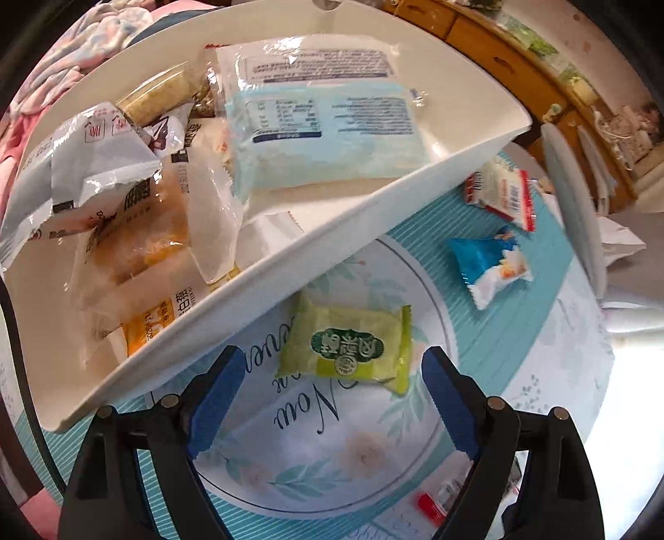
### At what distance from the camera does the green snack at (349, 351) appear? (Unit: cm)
Roughly 12.3 cm from the viewpoint.

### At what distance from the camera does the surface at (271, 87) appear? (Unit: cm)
The depth is 11.3 cm.

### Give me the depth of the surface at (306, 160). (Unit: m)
Around 0.132 m.

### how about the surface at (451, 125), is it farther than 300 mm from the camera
No.

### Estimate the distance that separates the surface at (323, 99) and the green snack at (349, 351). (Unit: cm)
Around 14.2 cm, point to point.

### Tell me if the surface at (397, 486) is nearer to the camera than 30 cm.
Yes.

